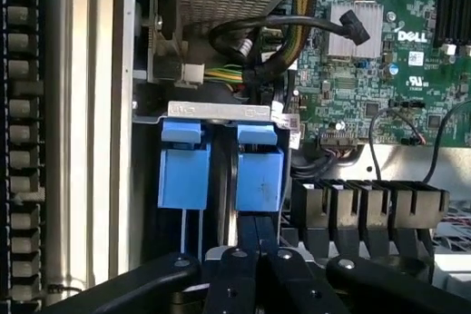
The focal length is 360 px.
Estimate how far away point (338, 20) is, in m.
0.285
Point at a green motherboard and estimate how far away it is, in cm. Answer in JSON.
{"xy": [408, 42], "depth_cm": 30.4}
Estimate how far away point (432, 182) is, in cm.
33.1
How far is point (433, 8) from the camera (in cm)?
30.3
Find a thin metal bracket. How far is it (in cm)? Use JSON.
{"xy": [227, 112], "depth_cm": 15.5}
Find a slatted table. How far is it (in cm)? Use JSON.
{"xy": [86, 86], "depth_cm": 29.7}
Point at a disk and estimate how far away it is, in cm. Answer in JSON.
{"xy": [260, 178], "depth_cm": 15.9}
